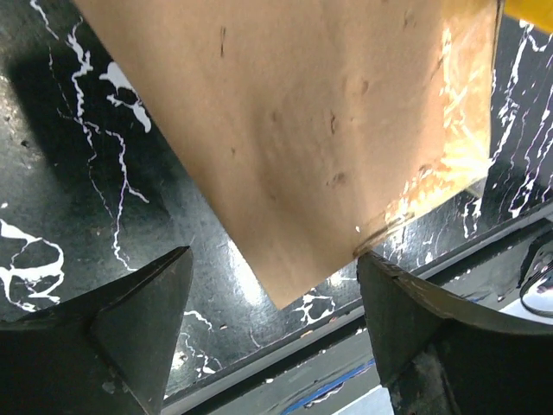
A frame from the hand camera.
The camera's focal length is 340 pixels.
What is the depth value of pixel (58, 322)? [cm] 6.6 cm.
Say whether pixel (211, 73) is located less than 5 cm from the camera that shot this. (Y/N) N.
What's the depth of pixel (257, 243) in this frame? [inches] Pixel (257, 243) sits about 3.9 in away.
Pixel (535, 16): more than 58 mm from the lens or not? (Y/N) Y.
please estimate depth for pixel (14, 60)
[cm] Depth: 10.4 cm.
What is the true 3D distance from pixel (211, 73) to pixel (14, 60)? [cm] 7.9 cm or so.
